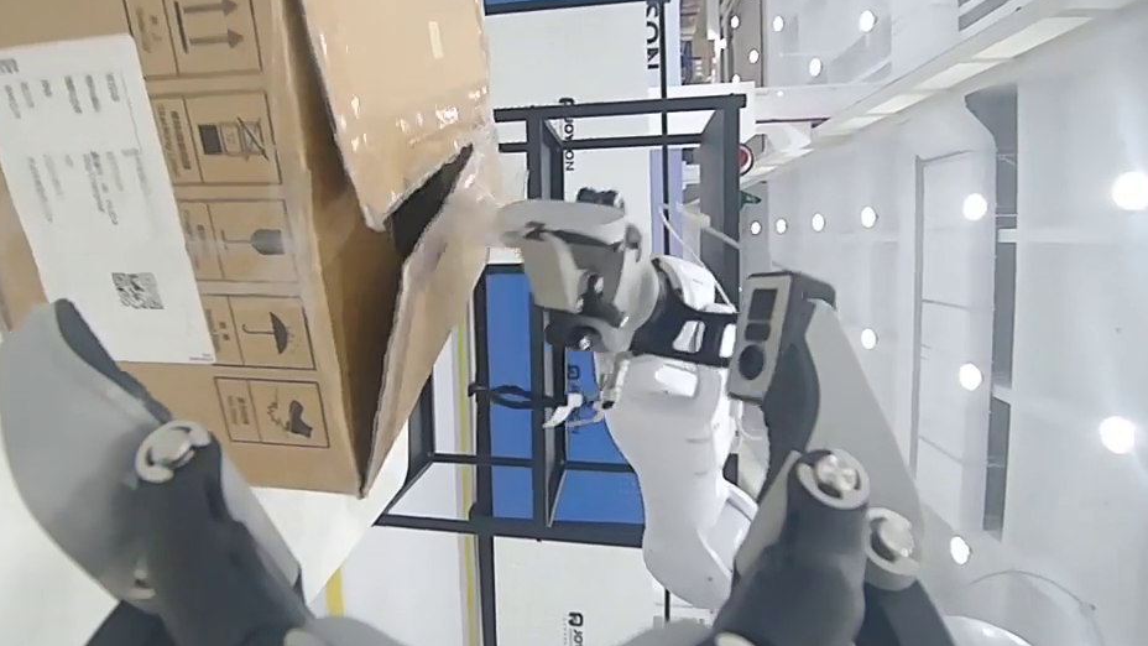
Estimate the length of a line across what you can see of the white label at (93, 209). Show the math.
True span ≈ 12.4 cm
Endpoints: (50, 44), (133, 361)
Span in the image = √((133 - 50)² + (361 - 44)²) = 328 px
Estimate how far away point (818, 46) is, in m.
5.130
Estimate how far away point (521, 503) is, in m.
3.103
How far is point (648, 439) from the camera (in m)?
0.460
